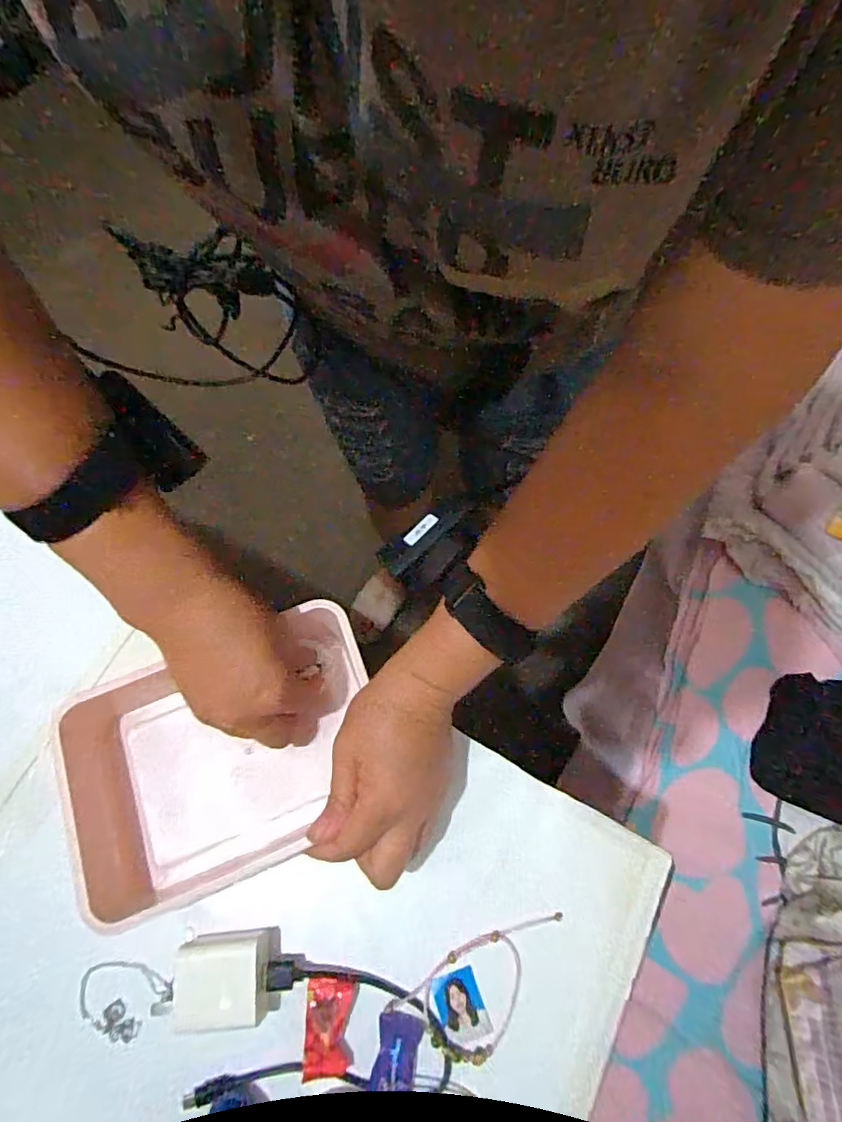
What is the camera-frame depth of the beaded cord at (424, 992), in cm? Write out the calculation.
Edges: (556, 912), (443, 1058)
Real size parallel to the image plane ~ 11.3 cm
Size in pixels = sqrt((556 - 443)**2 + (1058 - 912)**2) = 185 px
Focal length ~ 540 px
Distance from the camera = focal length * real size / size in pixels = 540 * 11.3 / 185 = 33.0 cm
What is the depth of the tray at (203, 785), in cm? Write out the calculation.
Edges: (64, 806), (367, 681)
Real size parallel to the image plane ~ 22.6 cm
Size in pixels = sqrt((367 - 64)**2 + (806 - 681)**2) = 328 px
Distance from the camera = focal length * real size / size in pixels = 540 * 22.6 / 328 = 37.2 cm
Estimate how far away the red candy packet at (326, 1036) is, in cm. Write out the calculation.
Edges: (332, 978), (326, 1079)
Real size parallel to the image plane ~ 6.1 cm
Size in pixels = sqrt((332 - 326)**2 + (1079 - 978)**2) = 101 px
Distance from the camera = focal length * real size / size in pixels = 540 * 6.1 / 101 = 32.6 cm
